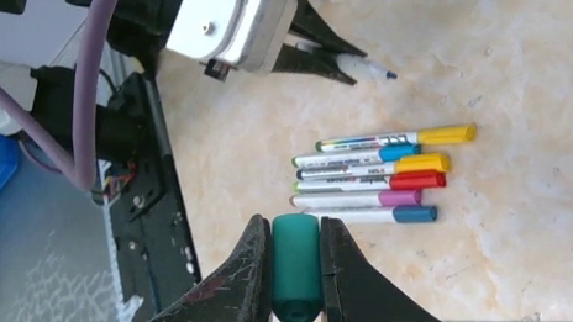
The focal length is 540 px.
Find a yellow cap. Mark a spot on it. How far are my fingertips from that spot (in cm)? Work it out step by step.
Where the fingertips would meet: pixel (305, 228), depth ≈ 14.9 cm
Yellow cap: pixel (434, 162), depth ≈ 38.2 cm
Ahead = object depth − fingertip depth = 38.2 − 14.9 = 23.3 cm
Right of the fingertips ≈ 8.5 cm
Down from the fingertips ≈ -1.5 cm
Distance = √(ahead² + right² + down²) = √(23.3² + 8.5² + (-1.5)²) = 24.8 cm
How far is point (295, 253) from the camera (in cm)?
13.0
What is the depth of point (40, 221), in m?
0.768
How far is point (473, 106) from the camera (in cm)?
38.6
